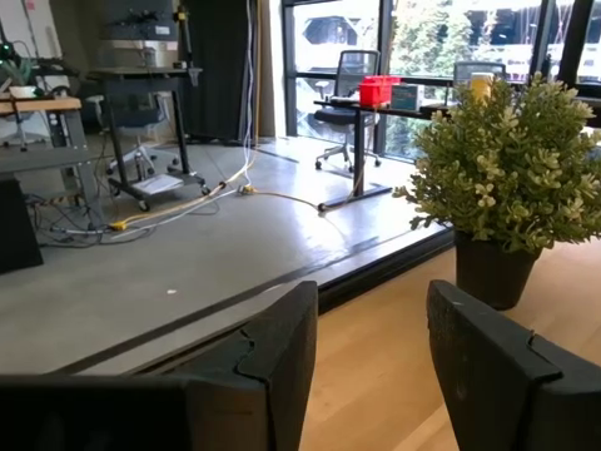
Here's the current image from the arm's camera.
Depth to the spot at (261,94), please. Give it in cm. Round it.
382
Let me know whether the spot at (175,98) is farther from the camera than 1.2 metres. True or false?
True
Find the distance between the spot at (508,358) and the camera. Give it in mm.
62
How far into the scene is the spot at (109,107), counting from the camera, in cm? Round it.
247
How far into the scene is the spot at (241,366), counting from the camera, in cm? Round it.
6
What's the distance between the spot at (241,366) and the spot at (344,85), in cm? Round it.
348
